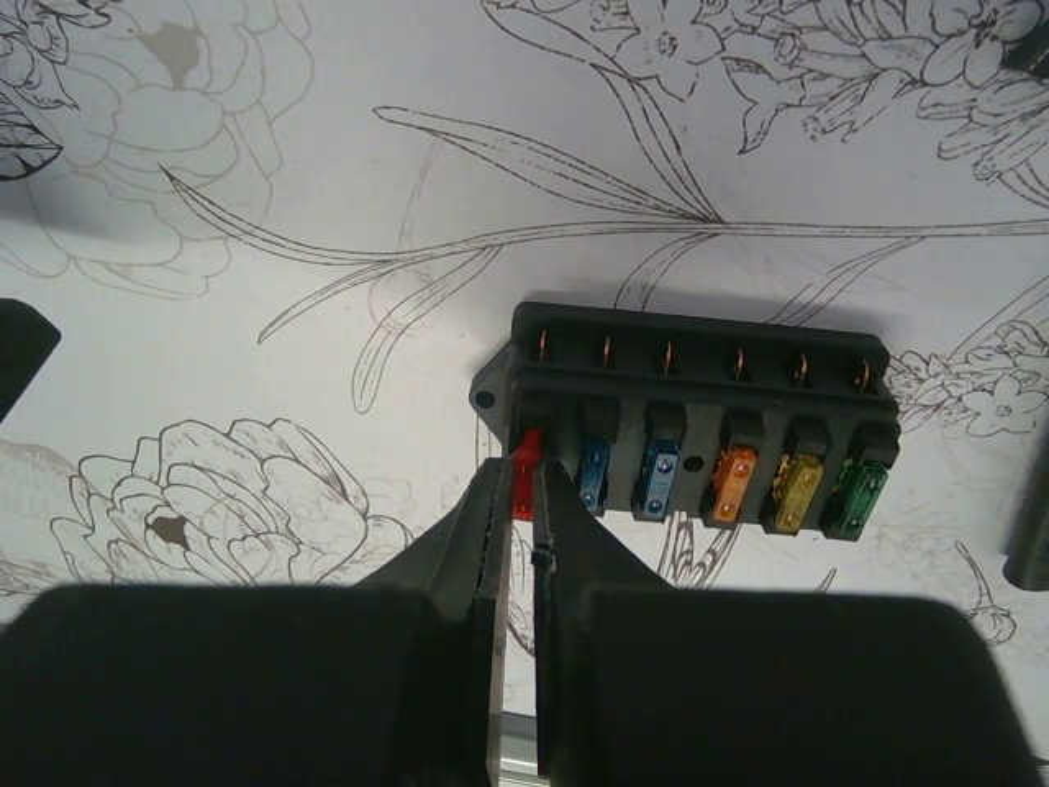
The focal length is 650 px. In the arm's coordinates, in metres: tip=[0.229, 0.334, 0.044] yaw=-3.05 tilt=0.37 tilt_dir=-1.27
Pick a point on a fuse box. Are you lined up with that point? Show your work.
Fuse box: at (697, 418)
Spot straight below the gripper: (510, 445)
Error right in the picture ≈ 0.044 m
Error up in the picture ≈ 0.010 m
Picture right, in the arm's axes = (cos(yaw), sin(yaw)) = (cos(-3.05), sin(-3.05)) = (-0.996, -0.091)
Picture up, in the arm's axes = (-sin(yaw), cos(yaw)) = (0.091, -0.996)
Move = error right × picture right + error up × picture up = 0.044 × (-0.996, -0.091) + 0.010 × (0.091, -0.996) = (-0.043, -0.014) m
Goal = tip + move = (0.229, 0.334) + (-0.043, -0.014) = (0.186, 0.320) m
Length of the move = √((-0.043)² + (-0.014)²) = 0.045 m
Lined up (within 0.02 m)? 0.045 ≥ 0.02, so no
